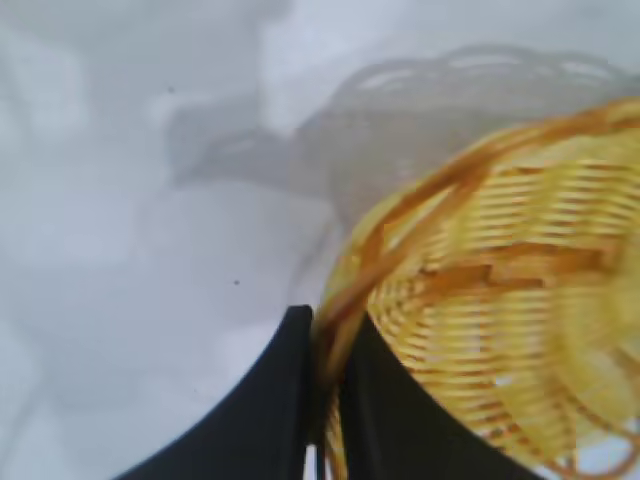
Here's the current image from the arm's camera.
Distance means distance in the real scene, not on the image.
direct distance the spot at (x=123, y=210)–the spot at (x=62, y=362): 6.2cm
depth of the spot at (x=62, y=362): 18.1cm
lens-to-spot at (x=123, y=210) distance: 16.2cm
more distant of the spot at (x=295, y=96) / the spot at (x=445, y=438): The spot at (x=295, y=96)
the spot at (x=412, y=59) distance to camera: 15.5cm
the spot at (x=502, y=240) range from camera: 15.6cm
